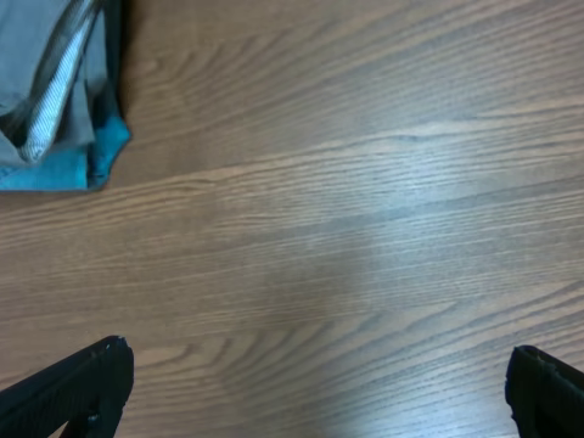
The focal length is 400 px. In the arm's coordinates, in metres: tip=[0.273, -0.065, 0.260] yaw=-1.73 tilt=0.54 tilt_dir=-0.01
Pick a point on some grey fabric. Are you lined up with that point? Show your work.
Grey fabric: pixel (9, 80)
Where the gripper would land: (346, 279)
Error right in the picture ≈ -0.240 m
Error up in the picture ≈ 0.145 m
Picture right, in the arm's axes = (cos(yaw), sin(yaw)) = (cos(-1.73), sin(-1.73)) = (-0.159, -0.987)
Picture up, in the arm's axes = (-sin(yaw), cos(yaw)) = (0.987, -0.159)
Move = error right * picture right + error up * picture up = -0.240 * (-0.159, -0.987) + 0.145 * (0.987, -0.159) = (0.181, 0.214) m
Target = tip + move = (0.273, -0.065) + (0.181, 0.214) = (0.454, 0.149) m
Distance to move = sqrt(0.181^2 + 0.214^2) = 0.280 m
Lined up (within 0.02 m)? 0.280 >= 0.02, so no
